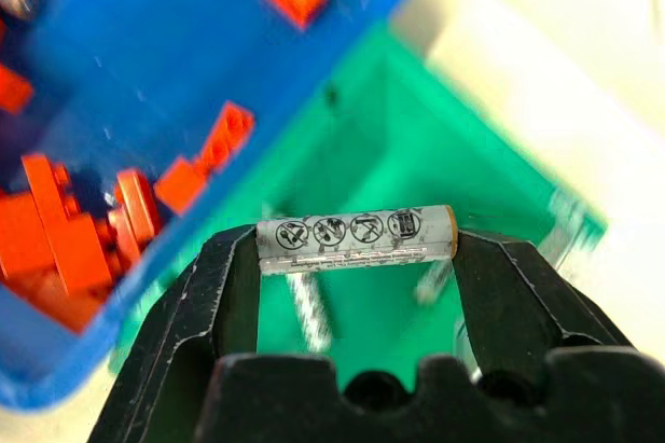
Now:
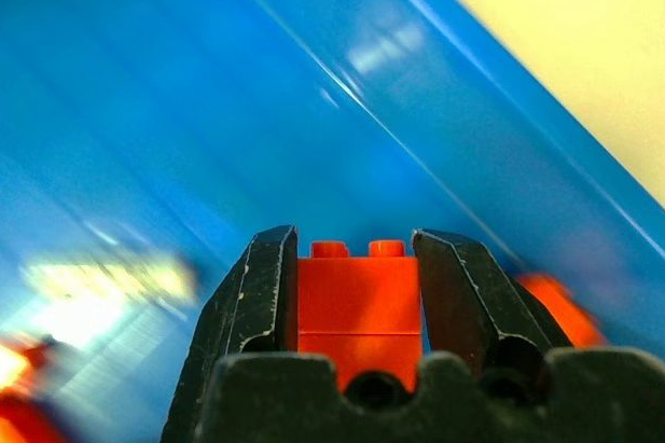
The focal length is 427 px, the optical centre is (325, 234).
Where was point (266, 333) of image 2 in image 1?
on the gripper
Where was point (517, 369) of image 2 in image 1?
on the gripper
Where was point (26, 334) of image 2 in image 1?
out of view
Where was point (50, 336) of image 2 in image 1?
out of view
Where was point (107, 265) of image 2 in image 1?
out of view
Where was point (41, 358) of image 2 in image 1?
out of view
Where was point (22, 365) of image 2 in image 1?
out of view
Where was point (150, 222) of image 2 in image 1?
out of view
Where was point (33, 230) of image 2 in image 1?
out of view
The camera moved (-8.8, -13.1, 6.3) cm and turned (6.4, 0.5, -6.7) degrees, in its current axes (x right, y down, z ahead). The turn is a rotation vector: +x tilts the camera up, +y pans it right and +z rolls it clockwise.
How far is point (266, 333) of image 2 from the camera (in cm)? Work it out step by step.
Match in image 1: it moves with the camera, so can't triangulate
Depth by eye ≈ 6.1 cm
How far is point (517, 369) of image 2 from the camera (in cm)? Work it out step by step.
Match in image 1: it moves with the camera, so can't triangulate
Depth by eye ≈ 6.4 cm
